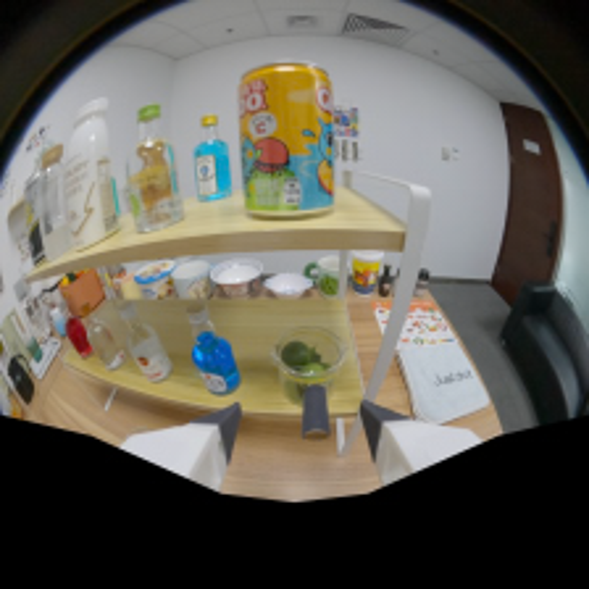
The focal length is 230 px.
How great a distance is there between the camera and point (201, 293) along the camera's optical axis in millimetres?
610

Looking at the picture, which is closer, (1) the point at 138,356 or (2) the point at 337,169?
(1) the point at 138,356

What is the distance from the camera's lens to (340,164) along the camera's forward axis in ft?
5.272

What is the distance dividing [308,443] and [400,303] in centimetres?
29.4

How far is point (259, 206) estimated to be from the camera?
0.114 m

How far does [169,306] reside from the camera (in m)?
0.355

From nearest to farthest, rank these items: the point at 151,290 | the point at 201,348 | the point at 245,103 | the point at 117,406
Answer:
the point at 245,103, the point at 201,348, the point at 117,406, the point at 151,290

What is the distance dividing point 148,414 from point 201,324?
0.325 meters

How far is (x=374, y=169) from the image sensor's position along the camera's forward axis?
1.613m

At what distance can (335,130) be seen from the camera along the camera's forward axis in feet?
4.741

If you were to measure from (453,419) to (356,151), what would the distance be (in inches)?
73.81

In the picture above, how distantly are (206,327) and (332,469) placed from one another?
0.276m

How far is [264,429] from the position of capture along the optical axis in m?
0.327

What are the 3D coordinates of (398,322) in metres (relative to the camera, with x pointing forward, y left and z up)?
(0.127, -0.062, -0.016)

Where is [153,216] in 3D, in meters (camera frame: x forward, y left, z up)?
(0.123, 0.092, 0.052)

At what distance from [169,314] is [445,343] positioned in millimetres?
569

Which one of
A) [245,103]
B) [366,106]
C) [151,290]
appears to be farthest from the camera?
[366,106]

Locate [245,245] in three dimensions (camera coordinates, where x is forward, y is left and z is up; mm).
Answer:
(108, 24, 24)

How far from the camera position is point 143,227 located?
12.4 centimetres

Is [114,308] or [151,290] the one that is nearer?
[114,308]

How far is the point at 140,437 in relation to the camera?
0.064m

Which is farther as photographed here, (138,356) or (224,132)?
(224,132)

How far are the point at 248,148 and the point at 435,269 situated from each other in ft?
8.141
